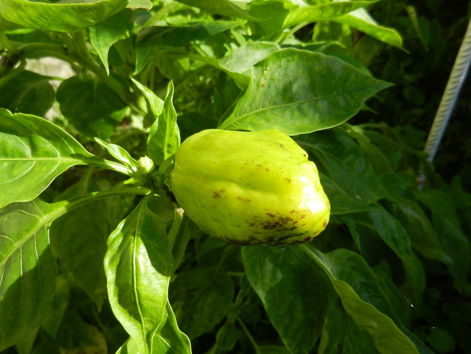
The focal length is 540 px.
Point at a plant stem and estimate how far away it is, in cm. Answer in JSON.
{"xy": [97, 196], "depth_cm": 31.0}
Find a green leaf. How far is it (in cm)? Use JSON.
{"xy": [301, 94], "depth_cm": 30.7}
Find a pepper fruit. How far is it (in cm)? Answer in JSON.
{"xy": [250, 187], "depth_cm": 23.4}
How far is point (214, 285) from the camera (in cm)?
37.8
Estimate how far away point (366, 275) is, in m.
0.327
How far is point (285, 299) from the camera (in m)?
0.308
